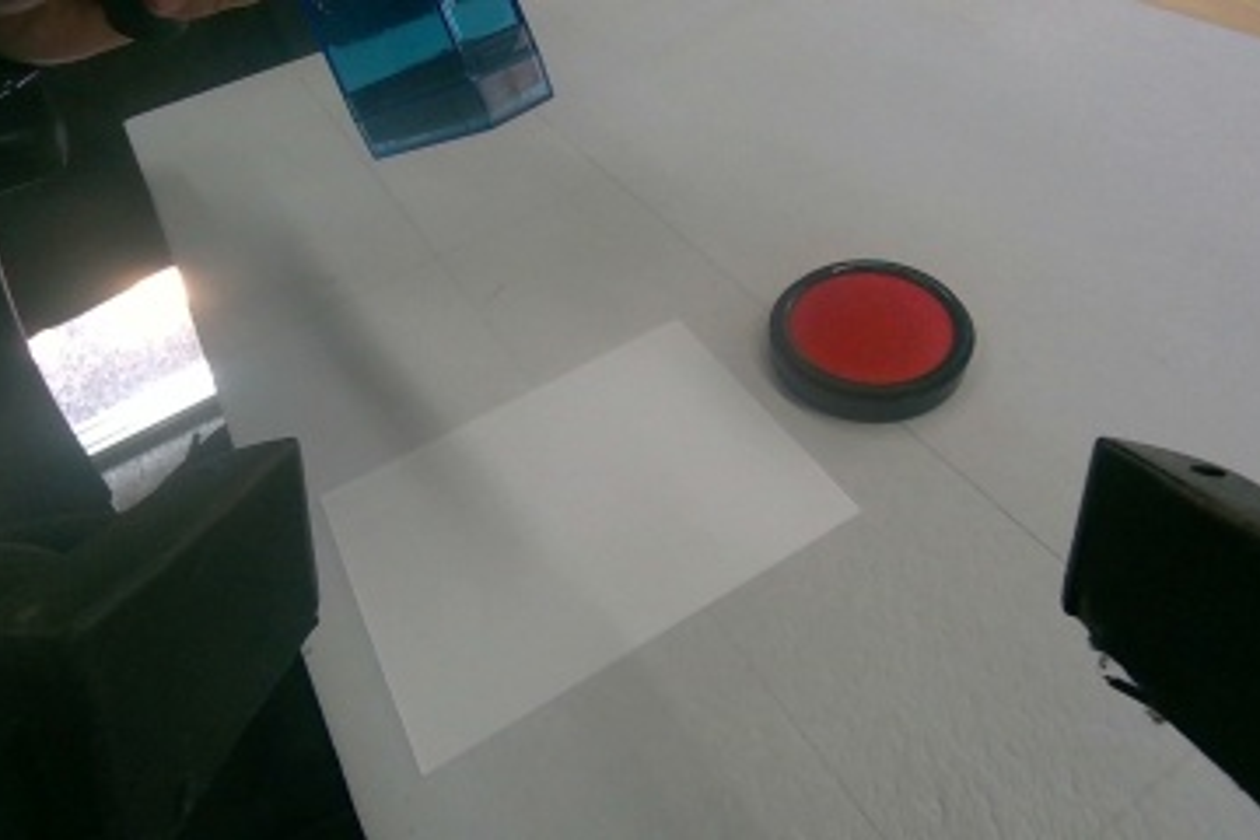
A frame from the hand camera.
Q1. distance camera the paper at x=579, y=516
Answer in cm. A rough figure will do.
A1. 25 cm

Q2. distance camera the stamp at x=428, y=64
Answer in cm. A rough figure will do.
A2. 16 cm

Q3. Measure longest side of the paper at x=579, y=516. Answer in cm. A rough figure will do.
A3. 15 cm

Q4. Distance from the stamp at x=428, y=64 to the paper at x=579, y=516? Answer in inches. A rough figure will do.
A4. 6 in

